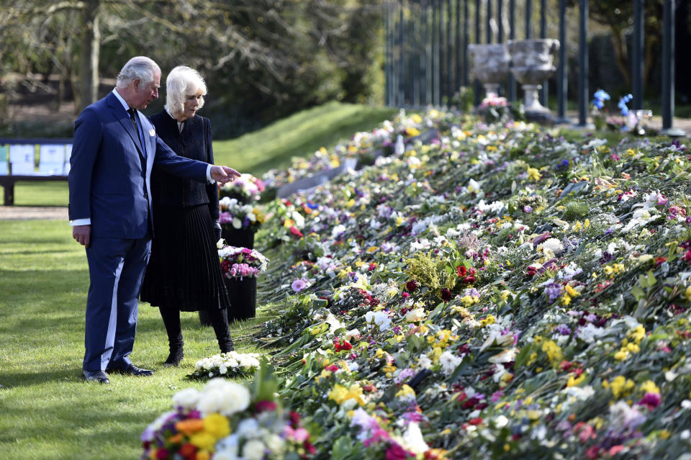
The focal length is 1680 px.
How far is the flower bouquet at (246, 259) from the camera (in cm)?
1253.9
